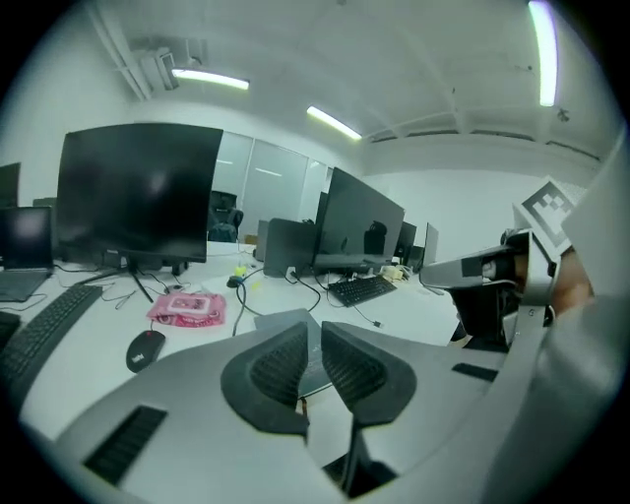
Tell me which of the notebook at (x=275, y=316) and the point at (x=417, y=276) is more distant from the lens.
The point at (x=417, y=276)
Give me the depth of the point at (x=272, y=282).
60.5 cm
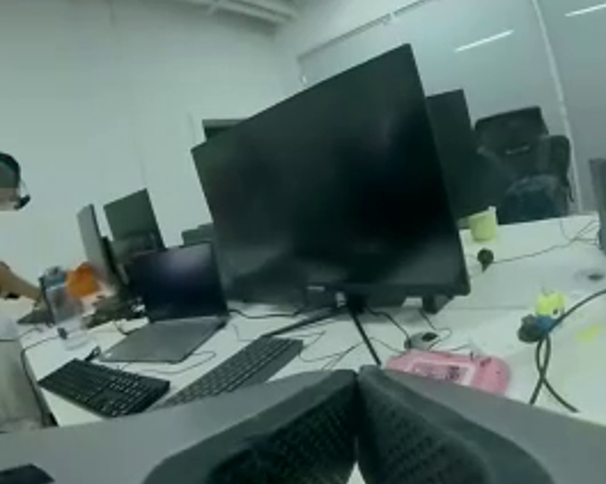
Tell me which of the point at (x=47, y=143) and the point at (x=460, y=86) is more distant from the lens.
The point at (x=460, y=86)
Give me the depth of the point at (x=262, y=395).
9.1 cm
